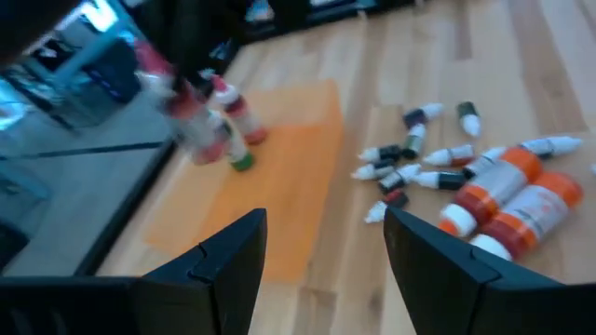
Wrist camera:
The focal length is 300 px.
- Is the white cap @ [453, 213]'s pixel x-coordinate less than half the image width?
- no
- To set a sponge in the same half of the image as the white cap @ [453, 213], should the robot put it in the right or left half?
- right
